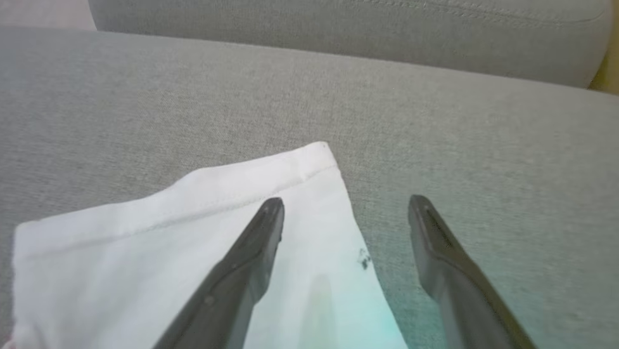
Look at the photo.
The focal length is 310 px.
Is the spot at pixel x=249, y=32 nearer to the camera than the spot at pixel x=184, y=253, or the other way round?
spot at pixel x=184, y=253
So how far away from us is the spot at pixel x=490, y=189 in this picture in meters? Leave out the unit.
0.137
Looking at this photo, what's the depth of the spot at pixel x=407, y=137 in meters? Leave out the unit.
0.154
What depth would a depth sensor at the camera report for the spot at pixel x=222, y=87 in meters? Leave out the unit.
0.177
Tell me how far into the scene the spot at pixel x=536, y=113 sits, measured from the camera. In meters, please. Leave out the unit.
0.158
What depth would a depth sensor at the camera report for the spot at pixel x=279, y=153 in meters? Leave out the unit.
0.154
